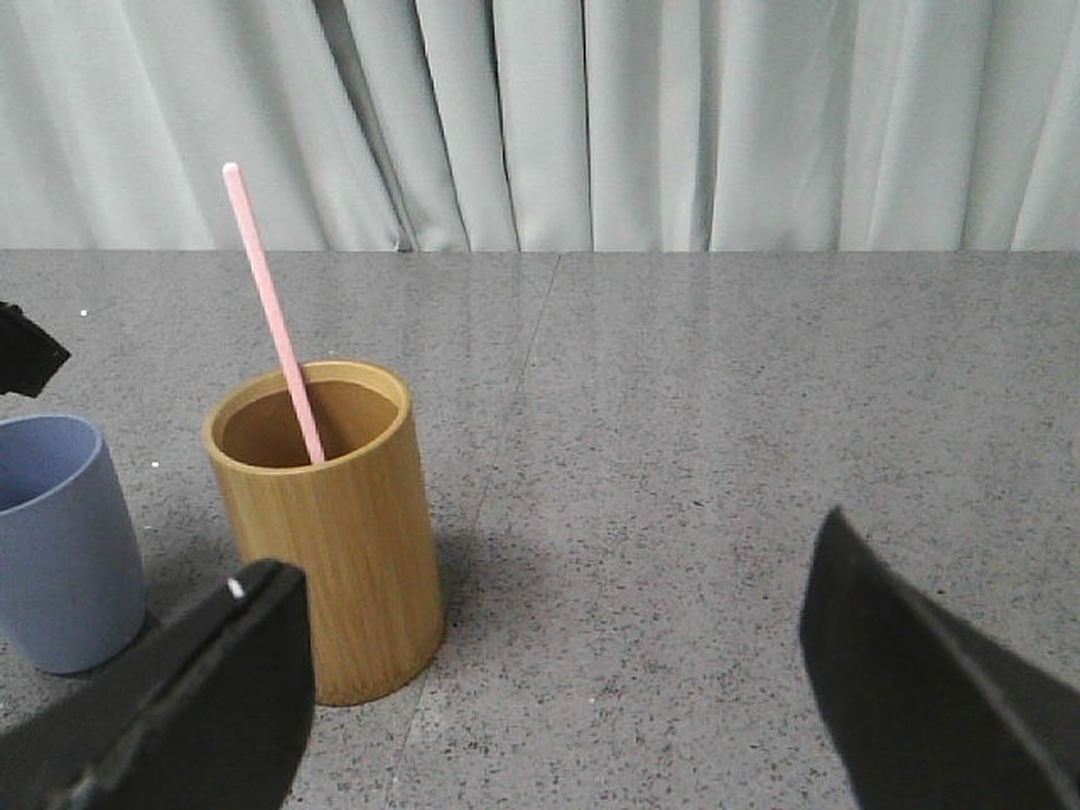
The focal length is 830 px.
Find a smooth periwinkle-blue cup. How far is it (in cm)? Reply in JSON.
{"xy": [73, 598], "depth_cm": 36.8}
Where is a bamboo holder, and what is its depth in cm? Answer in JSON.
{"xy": [346, 518], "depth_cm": 31.7}
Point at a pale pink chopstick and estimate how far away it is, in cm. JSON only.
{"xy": [233, 181], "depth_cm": 34.6}
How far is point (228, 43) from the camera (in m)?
0.73
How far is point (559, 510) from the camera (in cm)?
47.3
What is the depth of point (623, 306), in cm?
68.8
